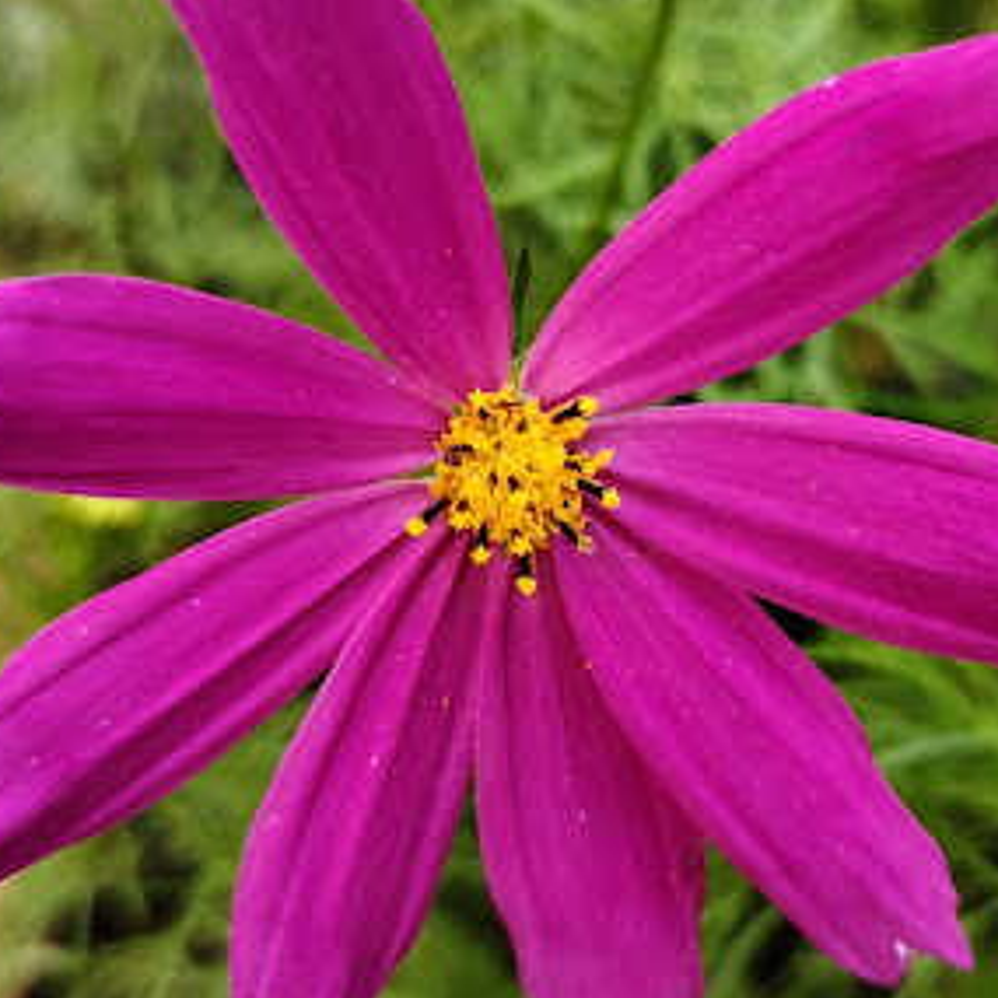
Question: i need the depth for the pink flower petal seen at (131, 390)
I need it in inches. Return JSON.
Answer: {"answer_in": 4.9}

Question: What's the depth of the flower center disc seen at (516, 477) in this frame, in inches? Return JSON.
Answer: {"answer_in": 5.5}

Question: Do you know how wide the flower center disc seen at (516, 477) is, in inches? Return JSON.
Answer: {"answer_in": 0.4}

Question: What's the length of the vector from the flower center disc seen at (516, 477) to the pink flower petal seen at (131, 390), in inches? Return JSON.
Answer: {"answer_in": 0.9}

